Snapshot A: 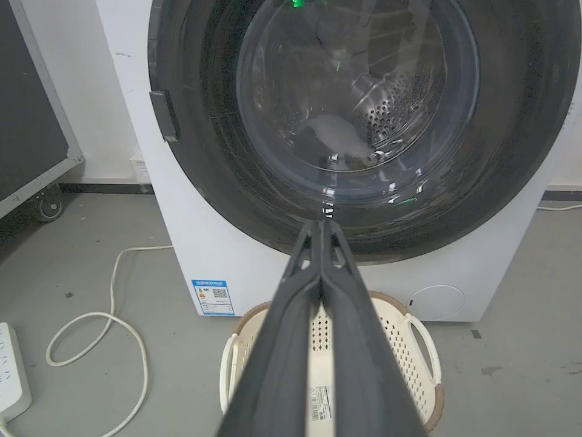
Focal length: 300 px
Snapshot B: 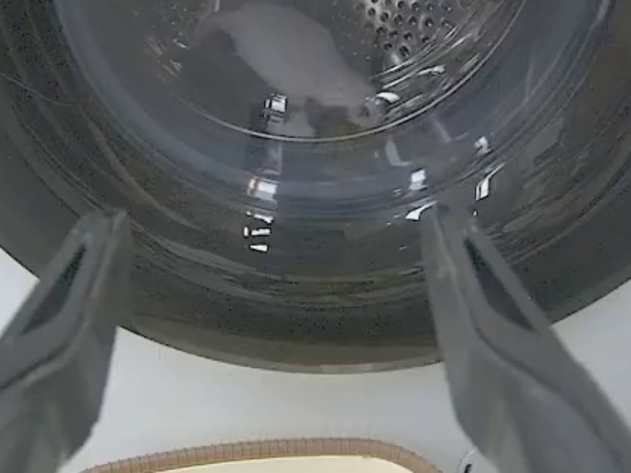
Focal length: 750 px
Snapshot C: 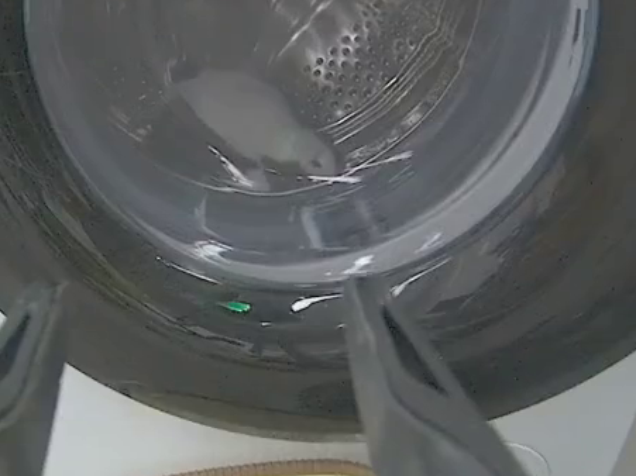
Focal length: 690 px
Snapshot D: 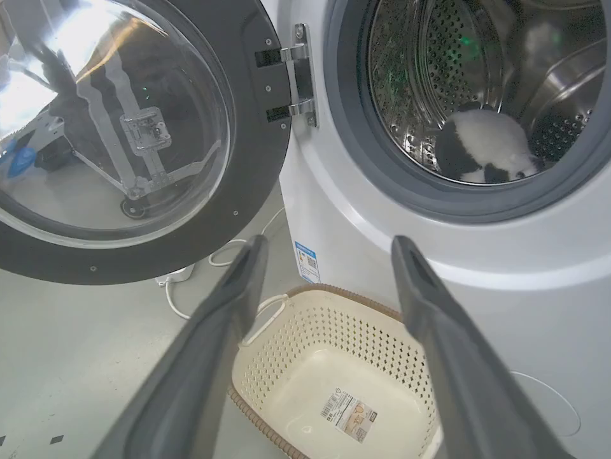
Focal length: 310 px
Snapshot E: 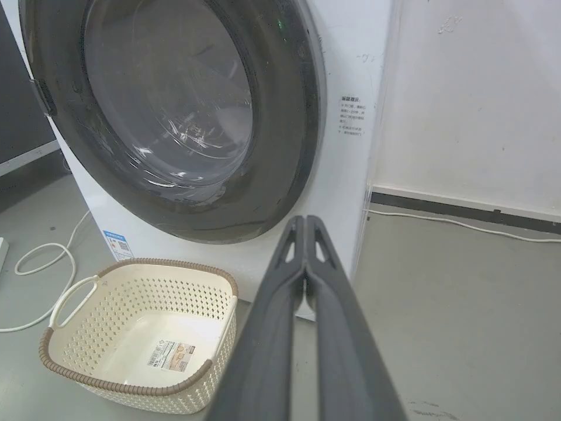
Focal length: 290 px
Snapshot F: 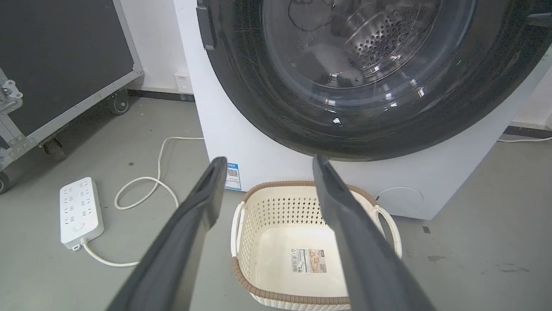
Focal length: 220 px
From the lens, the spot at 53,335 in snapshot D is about 78.7 centimeters away.
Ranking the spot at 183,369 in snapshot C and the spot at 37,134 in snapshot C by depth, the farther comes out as the spot at 183,369 in snapshot C.
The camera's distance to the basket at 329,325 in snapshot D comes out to 59.6 centimeters.
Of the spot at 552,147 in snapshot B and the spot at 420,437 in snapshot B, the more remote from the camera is the spot at 420,437 in snapshot B.
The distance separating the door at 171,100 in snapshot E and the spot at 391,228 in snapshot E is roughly 72.2 centimeters.
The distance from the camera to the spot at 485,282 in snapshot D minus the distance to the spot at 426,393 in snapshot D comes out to -11.6 centimeters.
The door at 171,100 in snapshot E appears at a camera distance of 48.4 centimeters.
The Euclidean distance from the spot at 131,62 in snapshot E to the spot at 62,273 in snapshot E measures 65.5 centimeters.
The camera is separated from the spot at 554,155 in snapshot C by 43.9 centimeters.
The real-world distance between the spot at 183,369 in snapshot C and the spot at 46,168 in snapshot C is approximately 17.0 centimeters.
